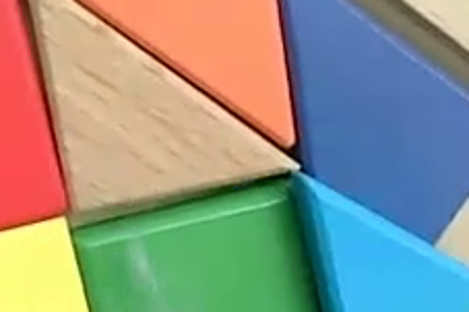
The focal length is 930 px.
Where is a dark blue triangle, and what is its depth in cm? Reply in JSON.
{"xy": [385, 112], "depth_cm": 14.2}
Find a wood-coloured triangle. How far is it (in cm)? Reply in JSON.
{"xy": [137, 122], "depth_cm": 13.2}
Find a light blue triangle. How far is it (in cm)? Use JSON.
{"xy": [395, 306], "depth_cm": 14.8}
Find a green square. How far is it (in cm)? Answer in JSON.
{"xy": [211, 298], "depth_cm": 14.3}
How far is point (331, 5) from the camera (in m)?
0.14
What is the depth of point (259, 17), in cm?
13.3
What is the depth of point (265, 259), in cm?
14.3
